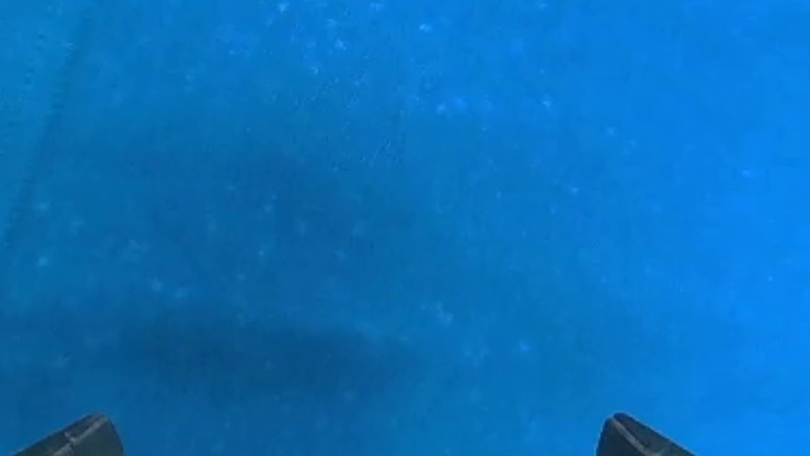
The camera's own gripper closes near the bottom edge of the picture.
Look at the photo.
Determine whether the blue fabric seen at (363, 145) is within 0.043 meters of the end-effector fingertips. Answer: Nope.
